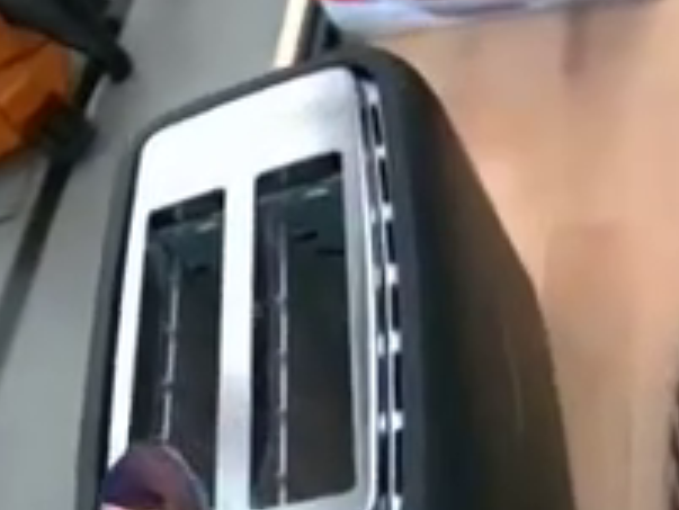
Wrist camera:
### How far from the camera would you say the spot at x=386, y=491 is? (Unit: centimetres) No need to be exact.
32 centimetres.

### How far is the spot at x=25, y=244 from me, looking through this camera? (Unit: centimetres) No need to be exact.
209 centimetres.

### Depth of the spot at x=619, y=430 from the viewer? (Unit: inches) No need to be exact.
20 inches.

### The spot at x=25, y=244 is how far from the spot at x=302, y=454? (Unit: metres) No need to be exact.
1.86 metres.

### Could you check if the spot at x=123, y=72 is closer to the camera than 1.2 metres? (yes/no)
No.

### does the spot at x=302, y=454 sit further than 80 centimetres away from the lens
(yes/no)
No.

